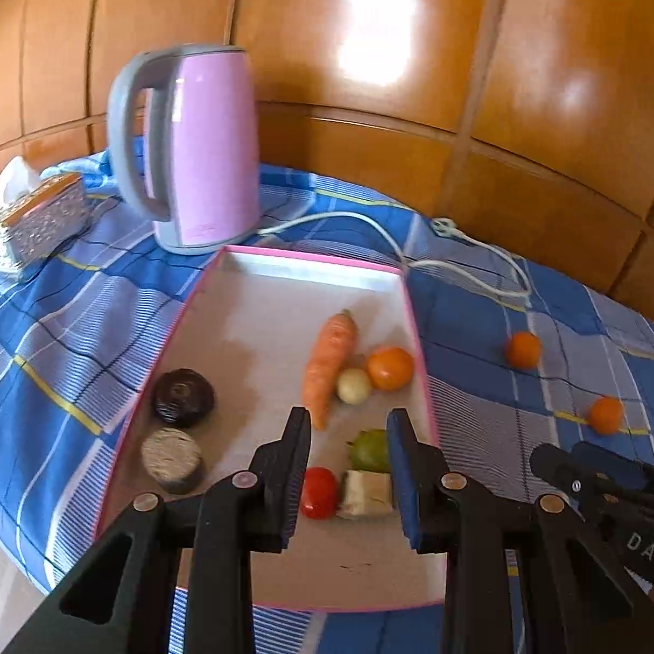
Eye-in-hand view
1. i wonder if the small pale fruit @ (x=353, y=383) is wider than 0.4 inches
Yes.
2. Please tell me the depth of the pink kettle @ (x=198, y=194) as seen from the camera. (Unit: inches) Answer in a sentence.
The camera sees the pink kettle @ (x=198, y=194) at a depth of 12.0 inches.
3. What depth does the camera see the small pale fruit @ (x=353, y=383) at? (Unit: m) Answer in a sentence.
The distance from the camera to the small pale fruit @ (x=353, y=383) is 0.227 metres.
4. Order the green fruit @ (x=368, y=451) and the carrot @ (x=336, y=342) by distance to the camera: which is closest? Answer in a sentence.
The green fruit @ (x=368, y=451) and the carrot @ (x=336, y=342) differ in depth, and the closer of them is the green fruit.
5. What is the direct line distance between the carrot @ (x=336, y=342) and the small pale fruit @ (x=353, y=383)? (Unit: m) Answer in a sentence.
The carrot @ (x=336, y=342) and the small pale fruit @ (x=353, y=383) sit about 0.036 metres from each other.
